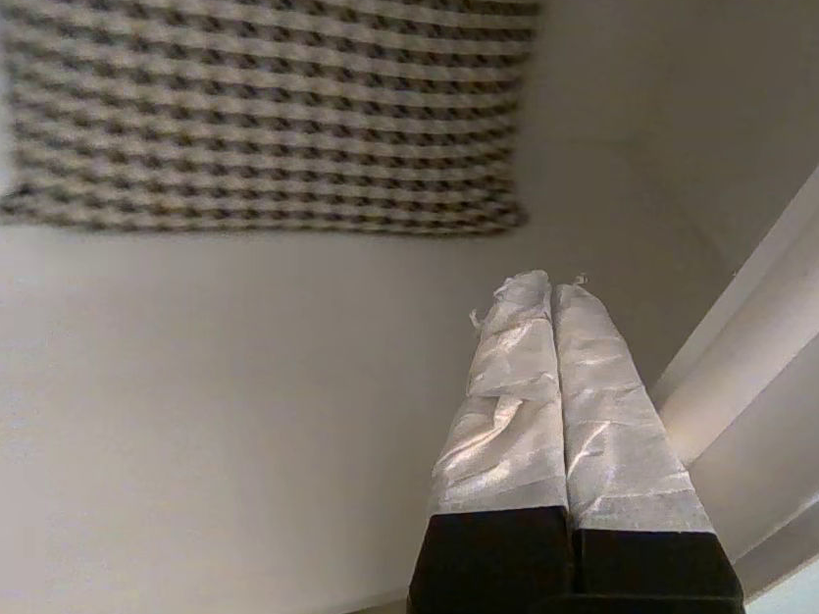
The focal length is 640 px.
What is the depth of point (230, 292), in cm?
55.1
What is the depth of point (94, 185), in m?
0.548
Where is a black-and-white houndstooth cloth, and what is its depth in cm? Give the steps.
Position in the image: (269, 99)
Edges: (2, 100), (520, 100)
Apparent size = 520 - 2 = 518 px
Actual size ≈ 45.4 cm
Distance = focal length · actual size / apparent size = 640 · 45.4 / 518 = 56.1 cm
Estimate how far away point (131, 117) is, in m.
0.534
